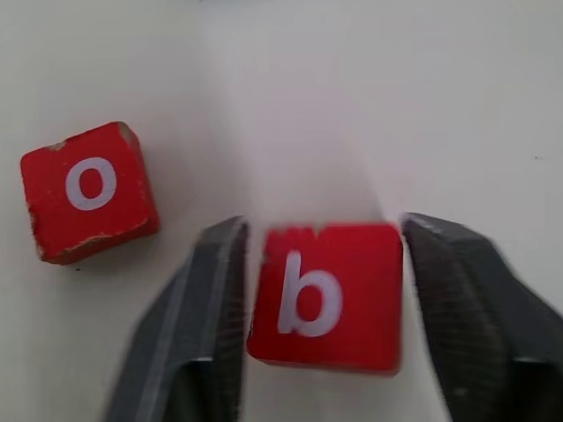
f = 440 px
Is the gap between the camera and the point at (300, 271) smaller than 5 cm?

Nope.

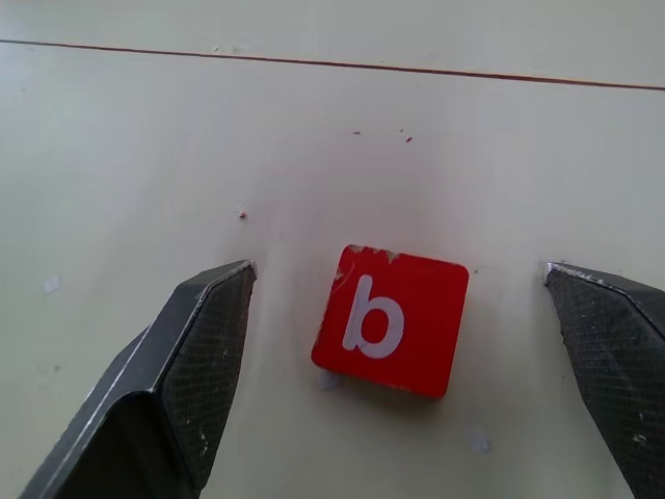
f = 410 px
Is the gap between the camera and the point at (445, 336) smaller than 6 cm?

Nope.

